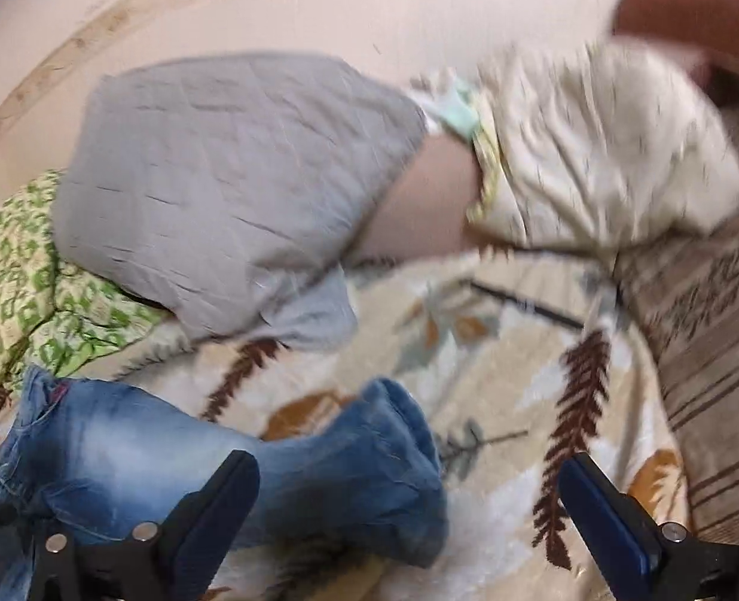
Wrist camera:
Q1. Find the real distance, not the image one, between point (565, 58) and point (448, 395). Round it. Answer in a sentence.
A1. The distance is about 0.45 meters.

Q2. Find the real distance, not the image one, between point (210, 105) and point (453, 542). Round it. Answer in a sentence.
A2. The distance is about 0.52 meters.

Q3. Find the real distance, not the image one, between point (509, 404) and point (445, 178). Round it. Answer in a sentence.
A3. The distance is about 0.29 meters.

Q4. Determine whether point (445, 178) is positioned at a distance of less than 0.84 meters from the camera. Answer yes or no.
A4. Yes

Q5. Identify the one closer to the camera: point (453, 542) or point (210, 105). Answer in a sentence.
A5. Point (453, 542) is in front.

